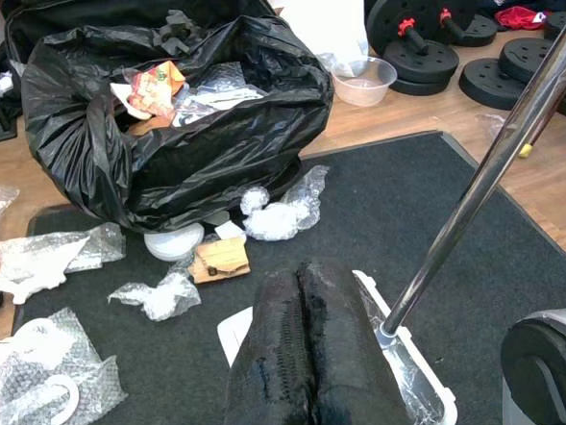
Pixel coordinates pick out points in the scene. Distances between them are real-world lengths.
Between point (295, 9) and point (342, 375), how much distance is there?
44.96 inches

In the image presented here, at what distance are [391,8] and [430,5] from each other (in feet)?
0.377

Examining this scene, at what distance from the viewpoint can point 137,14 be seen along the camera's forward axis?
755 mm

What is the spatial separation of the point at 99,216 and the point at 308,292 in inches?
21.37

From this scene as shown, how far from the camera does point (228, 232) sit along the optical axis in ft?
2.226

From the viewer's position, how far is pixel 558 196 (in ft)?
2.638

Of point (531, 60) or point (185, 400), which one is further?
point (531, 60)

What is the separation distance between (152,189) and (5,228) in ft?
1.063

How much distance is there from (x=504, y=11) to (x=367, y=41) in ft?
1.902

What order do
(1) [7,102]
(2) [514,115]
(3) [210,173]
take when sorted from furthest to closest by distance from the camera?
(1) [7,102] → (3) [210,173] → (2) [514,115]

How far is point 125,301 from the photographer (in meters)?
0.580

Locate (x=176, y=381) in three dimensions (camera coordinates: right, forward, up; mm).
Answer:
(-146, 529, -232)

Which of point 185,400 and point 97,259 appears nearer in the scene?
point 185,400

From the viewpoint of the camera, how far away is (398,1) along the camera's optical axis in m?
1.019

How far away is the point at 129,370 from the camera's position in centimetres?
53.4

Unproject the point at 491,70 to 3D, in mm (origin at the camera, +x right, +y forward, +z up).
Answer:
(560, 1046, 381)

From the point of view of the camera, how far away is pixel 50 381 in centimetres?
51.0

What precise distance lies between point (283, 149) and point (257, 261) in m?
0.196

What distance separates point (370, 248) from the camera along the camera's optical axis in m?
0.687

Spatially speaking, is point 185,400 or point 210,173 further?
point 210,173

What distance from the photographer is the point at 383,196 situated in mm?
773

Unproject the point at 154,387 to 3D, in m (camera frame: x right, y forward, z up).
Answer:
(-0.174, 0.521, -0.236)

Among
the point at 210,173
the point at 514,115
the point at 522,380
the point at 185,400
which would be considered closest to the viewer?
the point at 514,115
